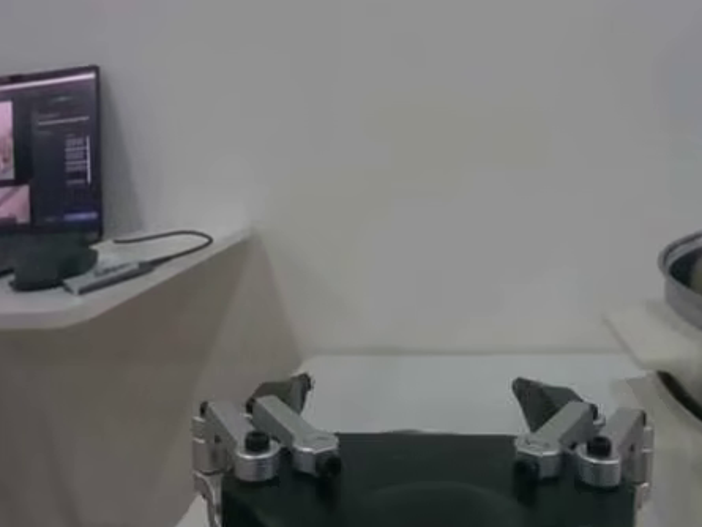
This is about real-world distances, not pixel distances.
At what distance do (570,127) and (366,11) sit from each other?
30.2cm

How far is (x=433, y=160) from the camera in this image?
0.69 m

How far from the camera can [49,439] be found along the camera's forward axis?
102.1 cm

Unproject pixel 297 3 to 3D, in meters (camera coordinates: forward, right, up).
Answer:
(0.696, -0.071, 0.347)

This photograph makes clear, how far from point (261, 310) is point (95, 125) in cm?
36.9

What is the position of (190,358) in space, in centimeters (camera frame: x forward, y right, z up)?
(88.2, -26.3, -15.7)

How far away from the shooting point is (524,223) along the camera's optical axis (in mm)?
672

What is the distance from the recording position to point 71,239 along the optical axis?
760 millimetres

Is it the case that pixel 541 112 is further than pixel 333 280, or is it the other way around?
pixel 333 280

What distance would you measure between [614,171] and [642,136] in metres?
0.05

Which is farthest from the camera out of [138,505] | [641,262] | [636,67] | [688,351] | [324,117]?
[138,505]

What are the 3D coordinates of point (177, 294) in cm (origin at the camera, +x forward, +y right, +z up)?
(85.8, -27.6, -4.9)

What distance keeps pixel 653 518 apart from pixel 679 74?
489 millimetres

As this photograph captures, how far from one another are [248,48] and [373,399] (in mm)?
505

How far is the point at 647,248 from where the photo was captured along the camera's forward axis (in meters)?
0.63

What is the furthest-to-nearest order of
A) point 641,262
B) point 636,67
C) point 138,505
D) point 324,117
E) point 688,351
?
point 138,505
point 324,117
point 641,262
point 636,67
point 688,351

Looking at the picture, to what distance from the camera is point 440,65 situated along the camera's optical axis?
659mm

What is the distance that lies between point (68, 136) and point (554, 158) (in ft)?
2.32

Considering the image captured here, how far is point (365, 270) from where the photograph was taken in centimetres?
75.3

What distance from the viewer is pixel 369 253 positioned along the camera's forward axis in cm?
74.6

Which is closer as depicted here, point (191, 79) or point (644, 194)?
point (644, 194)

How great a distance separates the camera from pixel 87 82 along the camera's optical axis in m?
0.80
